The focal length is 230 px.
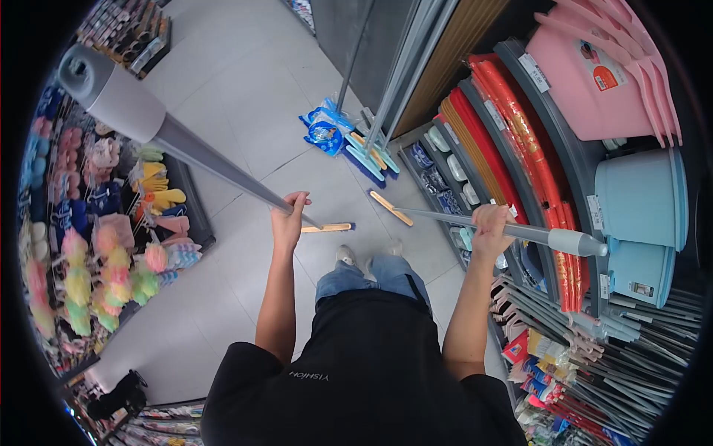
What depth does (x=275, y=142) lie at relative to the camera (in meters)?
1.46

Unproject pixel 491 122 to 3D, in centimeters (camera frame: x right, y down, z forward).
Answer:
(39.0, -32.3, 58.2)

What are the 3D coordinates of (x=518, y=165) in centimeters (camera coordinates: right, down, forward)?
(47.5, -18.8, 58.2)

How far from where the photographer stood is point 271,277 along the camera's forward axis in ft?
1.37

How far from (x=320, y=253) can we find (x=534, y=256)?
4.048 feet

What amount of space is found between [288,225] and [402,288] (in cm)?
39.2

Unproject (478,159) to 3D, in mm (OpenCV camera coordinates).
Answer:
(432, -257, 781)

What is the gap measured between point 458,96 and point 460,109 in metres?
0.05

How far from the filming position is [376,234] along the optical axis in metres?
1.48

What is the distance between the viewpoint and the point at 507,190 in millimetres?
710

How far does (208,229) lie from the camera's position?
1.36m

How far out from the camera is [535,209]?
0.60 m

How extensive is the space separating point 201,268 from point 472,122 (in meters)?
1.95

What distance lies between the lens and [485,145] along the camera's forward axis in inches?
27.20

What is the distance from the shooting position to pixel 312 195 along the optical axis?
1.49m

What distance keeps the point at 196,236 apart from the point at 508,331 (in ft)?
7.82

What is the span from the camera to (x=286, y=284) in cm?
43.2

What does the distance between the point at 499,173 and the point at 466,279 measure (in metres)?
0.52
